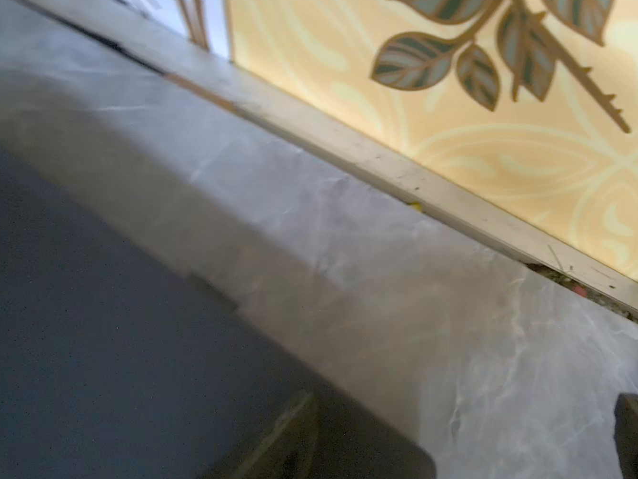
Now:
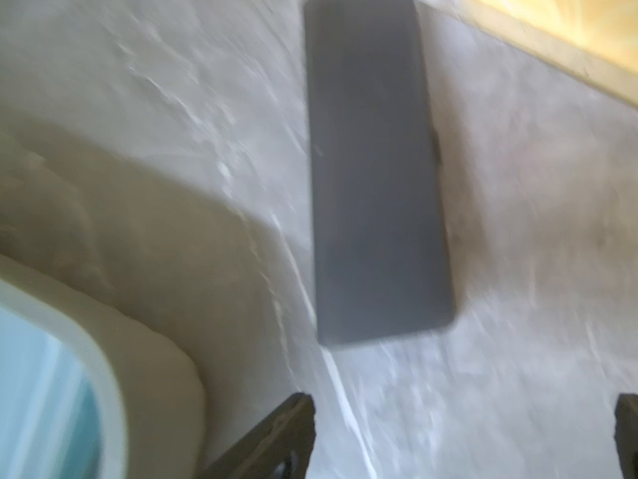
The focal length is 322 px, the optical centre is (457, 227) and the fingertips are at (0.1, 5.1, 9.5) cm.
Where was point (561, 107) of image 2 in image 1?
[390, 242]
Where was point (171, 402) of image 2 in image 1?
out of view
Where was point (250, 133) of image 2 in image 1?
out of view
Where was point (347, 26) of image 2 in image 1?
out of view
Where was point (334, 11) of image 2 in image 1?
out of view
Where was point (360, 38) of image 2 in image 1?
out of view
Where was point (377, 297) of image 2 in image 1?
out of view
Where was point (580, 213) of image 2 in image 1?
[428, 394]
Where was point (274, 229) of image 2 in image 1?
out of view
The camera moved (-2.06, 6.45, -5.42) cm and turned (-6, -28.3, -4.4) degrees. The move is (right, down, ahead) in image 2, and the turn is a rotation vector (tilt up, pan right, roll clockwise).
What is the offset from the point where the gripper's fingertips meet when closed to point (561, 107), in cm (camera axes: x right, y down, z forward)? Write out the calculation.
Match in image 1: (390, 242)
Lens distortion: small, but non-square pixels can throw off triangulation
Estimated depth ≈ 22.2 cm
Right of the camera ≈ 7.2 cm
Down from the camera ≈ -7.7 cm
From the fingertips = (right, down, depth) - fingertips = (7.2, -7.7, 22.2) - (0.1, 5.1, 9.5) = (7.1, -12.8, 12.7) cm
Is that point where the fingertips would close? no
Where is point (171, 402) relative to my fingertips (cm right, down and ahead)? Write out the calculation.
Match in image 1: out of view, so can't triangulate
Estimated depth ≈ 14.9 cm
Right of the camera ≈ -13.4 cm
Down from the camera ≈ 7.6 cm
From the fingertips = (right, down, depth) - fingertips = (-13.4, 7.6, 14.9) - (0.1, 5.1, 9.5) = (-13.5, 2.5, 5.4) cm
Is that point where the fingertips would close? no
